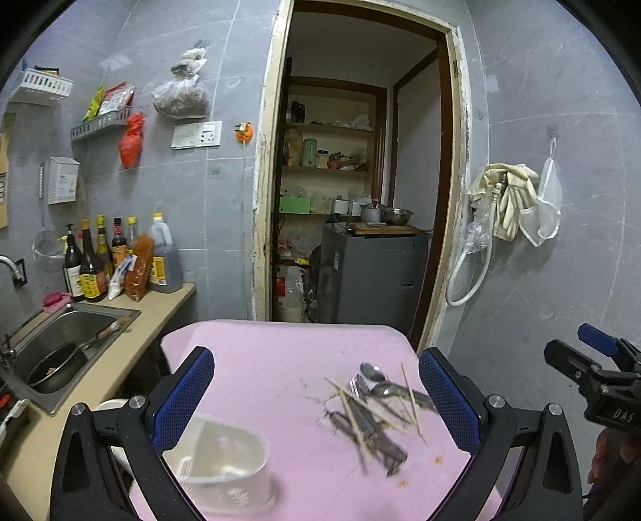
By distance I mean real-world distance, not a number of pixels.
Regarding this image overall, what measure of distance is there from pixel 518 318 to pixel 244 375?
829mm

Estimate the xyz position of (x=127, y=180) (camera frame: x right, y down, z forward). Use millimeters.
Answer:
(-681, -354, 638)

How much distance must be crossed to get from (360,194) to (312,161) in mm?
525

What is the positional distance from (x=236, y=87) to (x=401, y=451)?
0.997m

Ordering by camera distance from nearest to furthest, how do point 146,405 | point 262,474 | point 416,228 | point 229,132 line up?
point 146,405, point 262,474, point 229,132, point 416,228

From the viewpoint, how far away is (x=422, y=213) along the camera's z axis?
4.461 feet

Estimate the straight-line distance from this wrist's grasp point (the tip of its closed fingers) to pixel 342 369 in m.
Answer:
0.368

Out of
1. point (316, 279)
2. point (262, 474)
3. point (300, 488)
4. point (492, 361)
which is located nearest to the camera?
point (262, 474)

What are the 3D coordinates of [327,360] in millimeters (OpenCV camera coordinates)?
(23, 166, 484)

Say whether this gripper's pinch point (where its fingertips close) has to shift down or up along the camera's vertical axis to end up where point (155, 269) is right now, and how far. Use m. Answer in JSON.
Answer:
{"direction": "up", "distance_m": 0.066}

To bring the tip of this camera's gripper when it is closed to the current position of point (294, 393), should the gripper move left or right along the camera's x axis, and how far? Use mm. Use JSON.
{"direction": "left", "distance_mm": 38}

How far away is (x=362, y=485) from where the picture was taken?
0.228m

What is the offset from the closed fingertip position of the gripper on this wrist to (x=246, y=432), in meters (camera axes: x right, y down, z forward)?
(-0.064, 0.105, 0.057)

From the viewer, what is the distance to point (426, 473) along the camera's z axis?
0.762 ft

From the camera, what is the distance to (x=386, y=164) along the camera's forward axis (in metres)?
1.824

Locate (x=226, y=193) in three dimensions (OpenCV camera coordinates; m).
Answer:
(-0.286, -0.273, 0.712)

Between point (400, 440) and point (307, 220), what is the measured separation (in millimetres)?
1942

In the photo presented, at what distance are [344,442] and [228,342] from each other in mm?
297

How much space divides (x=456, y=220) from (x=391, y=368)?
0.658 metres

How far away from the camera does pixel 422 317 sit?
1041 mm

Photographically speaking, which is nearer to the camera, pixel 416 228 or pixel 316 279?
pixel 416 228

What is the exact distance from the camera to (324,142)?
6.234 feet

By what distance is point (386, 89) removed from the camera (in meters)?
1.612

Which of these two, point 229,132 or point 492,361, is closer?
point 229,132

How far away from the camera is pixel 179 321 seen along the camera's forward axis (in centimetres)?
82.8

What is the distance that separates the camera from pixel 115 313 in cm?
52.9
